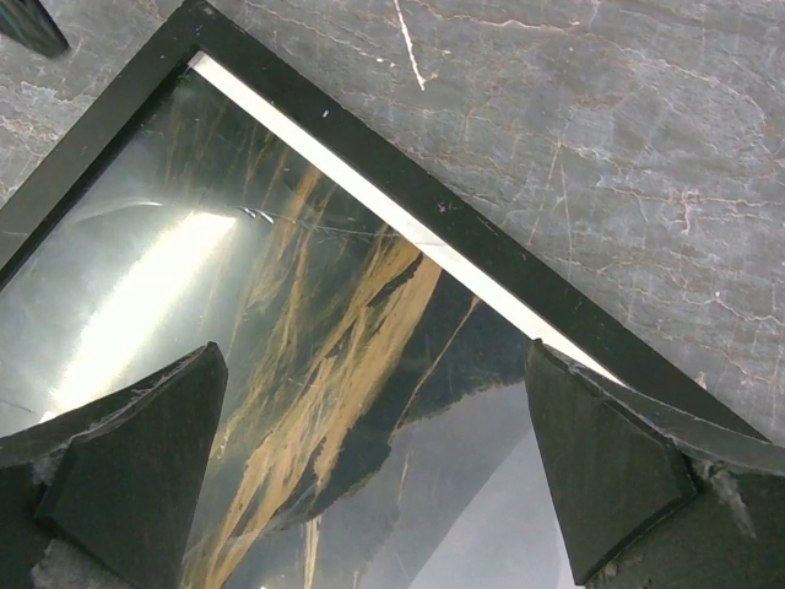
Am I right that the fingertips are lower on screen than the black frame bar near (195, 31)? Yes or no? Yes.
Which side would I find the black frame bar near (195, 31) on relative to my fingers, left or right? Left, no doubt.
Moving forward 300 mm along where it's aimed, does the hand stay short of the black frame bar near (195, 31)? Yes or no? no
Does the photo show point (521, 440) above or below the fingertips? In the photo, point (521, 440) is below the fingertips.
